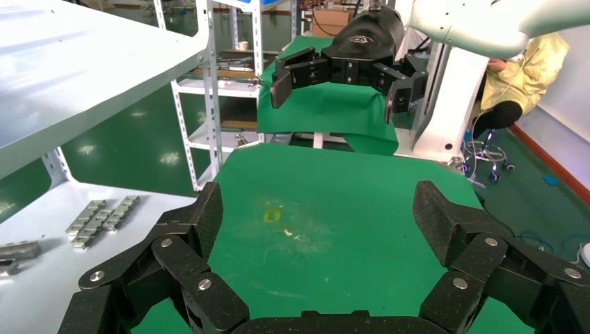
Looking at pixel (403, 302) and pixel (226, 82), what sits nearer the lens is pixel (403, 302).
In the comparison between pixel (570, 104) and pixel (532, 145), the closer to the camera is pixel (570, 104).
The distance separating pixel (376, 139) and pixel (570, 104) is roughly 1.96m.
